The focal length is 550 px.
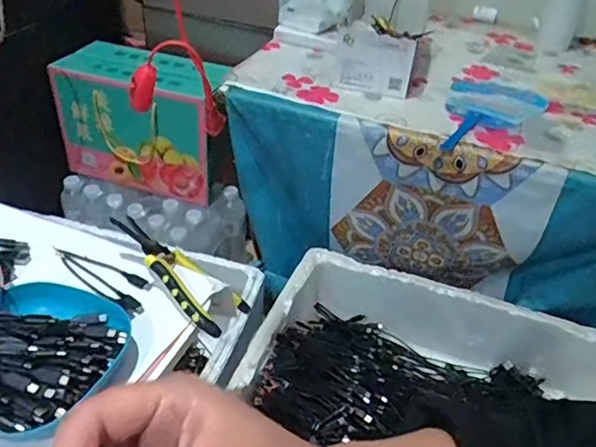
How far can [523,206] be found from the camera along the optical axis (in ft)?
2.518

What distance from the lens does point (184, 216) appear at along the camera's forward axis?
1085 mm

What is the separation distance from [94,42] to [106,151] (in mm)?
218

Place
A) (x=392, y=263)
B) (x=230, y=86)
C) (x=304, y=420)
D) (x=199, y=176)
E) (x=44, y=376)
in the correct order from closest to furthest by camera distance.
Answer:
(x=44, y=376), (x=304, y=420), (x=230, y=86), (x=392, y=263), (x=199, y=176)

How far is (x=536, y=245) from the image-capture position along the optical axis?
82.7 cm

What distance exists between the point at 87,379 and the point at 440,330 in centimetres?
61.8

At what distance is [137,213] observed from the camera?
42.42 inches

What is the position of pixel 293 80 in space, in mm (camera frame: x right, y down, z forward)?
(-7, -221, 857)

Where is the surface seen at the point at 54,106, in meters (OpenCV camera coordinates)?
(-0.474, -0.227, 1.079)

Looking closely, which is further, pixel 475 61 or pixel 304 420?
pixel 475 61

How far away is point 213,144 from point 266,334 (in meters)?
0.440

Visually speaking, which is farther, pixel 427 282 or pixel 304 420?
pixel 427 282

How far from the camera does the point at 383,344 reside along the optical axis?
83.6 centimetres

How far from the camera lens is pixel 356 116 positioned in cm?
79.9

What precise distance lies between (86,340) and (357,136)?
47.8cm

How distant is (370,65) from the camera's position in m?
0.822

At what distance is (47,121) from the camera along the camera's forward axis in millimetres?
1089

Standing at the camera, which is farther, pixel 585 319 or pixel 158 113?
pixel 158 113

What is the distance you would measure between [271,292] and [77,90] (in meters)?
0.516

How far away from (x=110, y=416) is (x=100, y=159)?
37.72 inches

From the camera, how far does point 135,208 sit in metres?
1.074

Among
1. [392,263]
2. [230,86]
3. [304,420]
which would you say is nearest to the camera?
[304,420]

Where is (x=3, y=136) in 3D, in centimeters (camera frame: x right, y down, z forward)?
(-55.9, -16.5, 105.3)
